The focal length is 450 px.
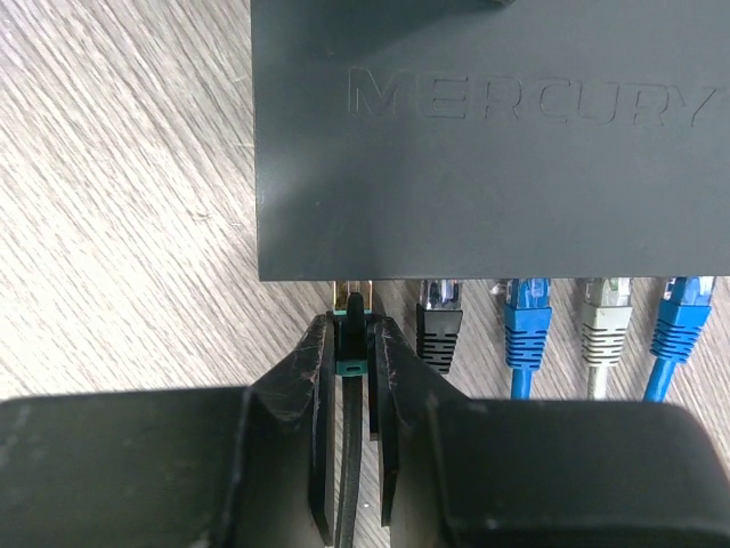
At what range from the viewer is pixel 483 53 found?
0.377ft

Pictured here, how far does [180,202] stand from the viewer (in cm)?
13.7

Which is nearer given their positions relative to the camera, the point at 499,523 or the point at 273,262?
the point at 499,523

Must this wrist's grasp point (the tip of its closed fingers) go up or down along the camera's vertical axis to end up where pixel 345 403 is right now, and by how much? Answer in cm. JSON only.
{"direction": "down", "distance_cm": 2.3}

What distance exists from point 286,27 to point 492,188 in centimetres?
6.7

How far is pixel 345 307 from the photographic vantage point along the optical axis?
13.7 cm

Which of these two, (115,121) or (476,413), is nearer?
(476,413)

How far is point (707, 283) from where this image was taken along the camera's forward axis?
0.487 feet

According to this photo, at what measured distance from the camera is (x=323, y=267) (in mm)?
121

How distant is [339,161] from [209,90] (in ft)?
0.163

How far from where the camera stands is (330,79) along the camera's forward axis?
11.1cm

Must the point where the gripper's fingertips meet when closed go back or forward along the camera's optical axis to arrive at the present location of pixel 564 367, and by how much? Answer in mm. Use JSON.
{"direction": "forward", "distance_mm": 18}

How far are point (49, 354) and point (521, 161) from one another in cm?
15.7

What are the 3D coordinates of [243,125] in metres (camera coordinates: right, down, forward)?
(-0.037, -0.045, 0.135)

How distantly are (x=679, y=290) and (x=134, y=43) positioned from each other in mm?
189

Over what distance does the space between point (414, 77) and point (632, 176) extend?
6.9 centimetres

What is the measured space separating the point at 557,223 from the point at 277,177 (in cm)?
7.9

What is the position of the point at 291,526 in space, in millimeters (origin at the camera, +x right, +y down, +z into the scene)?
(-10, 35, 61)

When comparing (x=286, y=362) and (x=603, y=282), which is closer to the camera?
(x=286, y=362)

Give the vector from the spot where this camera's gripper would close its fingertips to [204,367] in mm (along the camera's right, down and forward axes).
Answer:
(-52, 13, 0)

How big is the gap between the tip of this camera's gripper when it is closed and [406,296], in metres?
0.020

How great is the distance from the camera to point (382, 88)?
11.3 cm

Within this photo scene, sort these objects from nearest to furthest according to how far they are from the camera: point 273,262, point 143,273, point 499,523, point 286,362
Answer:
point 499,523 → point 286,362 → point 273,262 → point 143,273

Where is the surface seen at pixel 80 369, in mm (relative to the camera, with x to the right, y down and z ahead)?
(-94, 31, 145)

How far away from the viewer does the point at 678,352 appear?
0.157 meters

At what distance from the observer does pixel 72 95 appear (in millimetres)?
127

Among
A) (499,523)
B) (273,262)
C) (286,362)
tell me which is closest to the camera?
(499,523)
